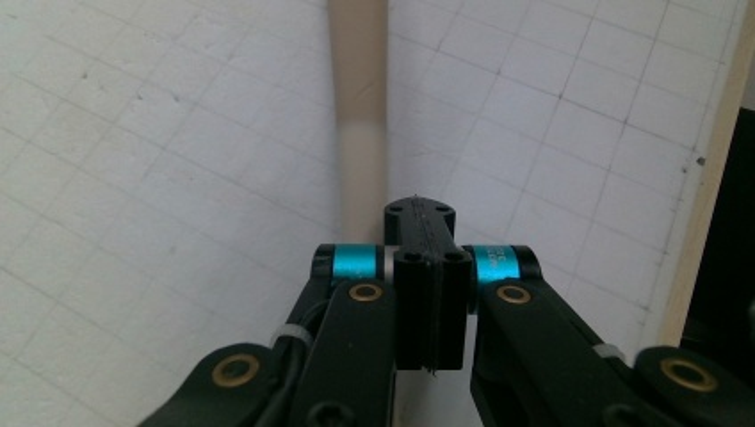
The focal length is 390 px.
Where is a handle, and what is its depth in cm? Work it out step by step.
Pixel: (358, 107)
Opposite edges: (335, 121), (385, 121)
Size in the image = 385 − 335 = 50 px
Actual size ≈ 1.8 cm
Distance from the camera = focal length × actual size ÷ size in the image = 390 × 1.8 ÷ 50 = 14.0 cm
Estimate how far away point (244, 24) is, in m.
0.153
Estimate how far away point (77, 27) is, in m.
0.156
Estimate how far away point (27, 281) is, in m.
0.126
